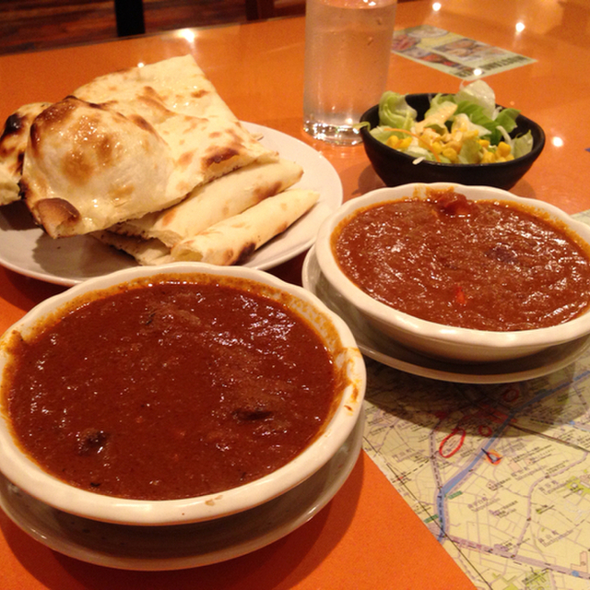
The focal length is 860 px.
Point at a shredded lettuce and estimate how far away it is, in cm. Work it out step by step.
Location: (454, 120)
Edges: (380, 118), (531, 135)
Apparent size = sqrt((531 - 380)^2 + (135 - 118)^2) = 152 px
Physical size ≈ 11.6 cm
Depth = focal length * physical size / apparent size = 860 * 11.6 / 152 = 65.6 cm
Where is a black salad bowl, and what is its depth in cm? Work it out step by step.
Location: (438, 171)
Edges: (366, 150), (534, 161)
Apparent size = sqrt((534 - 366)^2 + (161 - 150)^2) = 168 px
Physical size ≈ 11.6 cm
Depth = focal length * physical size / apparent size = 860 * 11.6 / 168 = 59.4 cm
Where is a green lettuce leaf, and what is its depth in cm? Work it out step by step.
Location: (395, 112)
Edges: (381, 97), (411, 126)
Apparent size = sqrt((411 - 381)^2 + (126 - 97)^2) = 42 px
Physical size ≈ 3.2 cm
Depth = focal length * physical size / apparent size = 860 * 3.2 / 42 = 65.5 cm
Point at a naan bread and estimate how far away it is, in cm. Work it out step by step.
Location: (130, 147)
Edges: (21, 186), (230, 111)
Apparent size = sqrt((230 - 21)^2 + (186 - 111)^2) = 222 px
Physical size ≈ 14.2 cm
Depth = focal length * physical size / apparent size = 860 * 14.2 / 222 = 55.0 cm
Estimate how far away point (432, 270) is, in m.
0.504
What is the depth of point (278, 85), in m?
0.851
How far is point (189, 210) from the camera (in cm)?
56.4
